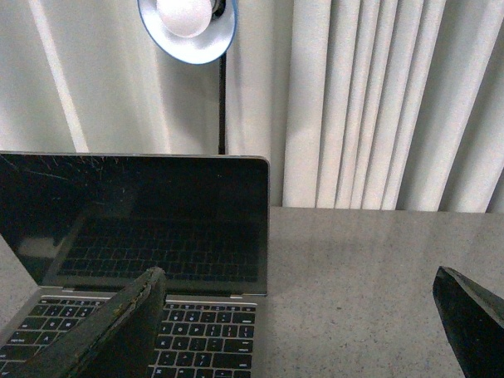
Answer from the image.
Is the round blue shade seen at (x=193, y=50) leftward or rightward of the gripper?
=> left
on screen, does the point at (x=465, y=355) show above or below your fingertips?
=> below
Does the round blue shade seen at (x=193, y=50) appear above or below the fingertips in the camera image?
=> above
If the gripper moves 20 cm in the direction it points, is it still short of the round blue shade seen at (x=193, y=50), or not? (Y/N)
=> Y
